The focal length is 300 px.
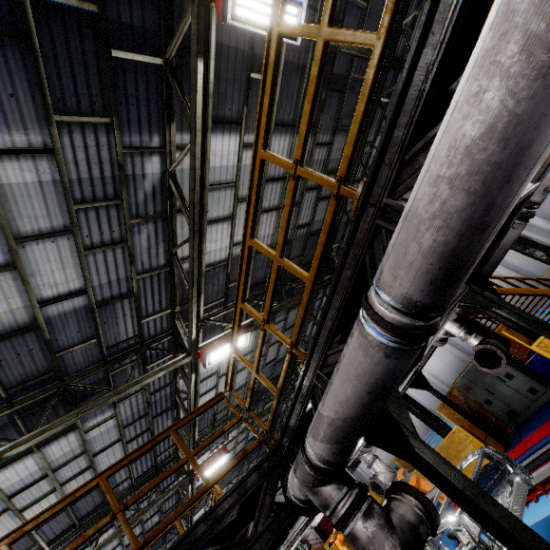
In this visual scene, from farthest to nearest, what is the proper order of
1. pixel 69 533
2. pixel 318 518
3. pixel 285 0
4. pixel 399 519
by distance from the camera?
1. pixel 318 518
2. pixel 69 533
3. pixel 399 519
4. pixel 285 0

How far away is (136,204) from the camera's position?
253 inches

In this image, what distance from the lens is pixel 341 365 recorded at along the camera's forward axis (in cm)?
244

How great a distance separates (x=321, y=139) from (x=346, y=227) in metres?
5.00

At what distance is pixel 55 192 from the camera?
5334mm

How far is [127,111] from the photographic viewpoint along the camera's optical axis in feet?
18.1

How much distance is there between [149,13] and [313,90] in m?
4.34

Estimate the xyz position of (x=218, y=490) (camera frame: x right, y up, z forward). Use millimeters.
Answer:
(-1392, -5402, 7451)

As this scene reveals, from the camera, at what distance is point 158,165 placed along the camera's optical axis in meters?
6.35

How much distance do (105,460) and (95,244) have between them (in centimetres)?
793

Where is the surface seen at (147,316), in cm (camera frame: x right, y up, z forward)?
(-338, -113, 815)

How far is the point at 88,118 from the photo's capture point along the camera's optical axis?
16.7 ft

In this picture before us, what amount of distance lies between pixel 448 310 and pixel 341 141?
744 cm

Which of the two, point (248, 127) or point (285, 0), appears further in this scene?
point (248, 127)

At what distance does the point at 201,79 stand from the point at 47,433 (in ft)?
24.2

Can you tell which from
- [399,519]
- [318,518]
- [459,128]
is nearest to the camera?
[459,128]

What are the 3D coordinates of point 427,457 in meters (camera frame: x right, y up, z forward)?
(1.42, -1.69, 2.72)

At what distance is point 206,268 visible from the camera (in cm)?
871

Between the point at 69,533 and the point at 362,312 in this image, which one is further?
the point at 69,533

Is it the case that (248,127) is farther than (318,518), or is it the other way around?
(318,518)

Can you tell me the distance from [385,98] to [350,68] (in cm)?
270

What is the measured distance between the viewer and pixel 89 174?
5.56 metres

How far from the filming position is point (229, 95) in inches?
263
